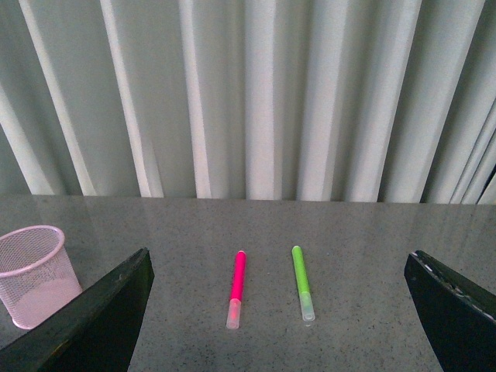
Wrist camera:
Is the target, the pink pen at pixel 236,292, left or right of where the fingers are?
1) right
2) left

2

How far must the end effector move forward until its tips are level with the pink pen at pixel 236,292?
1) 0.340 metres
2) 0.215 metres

2

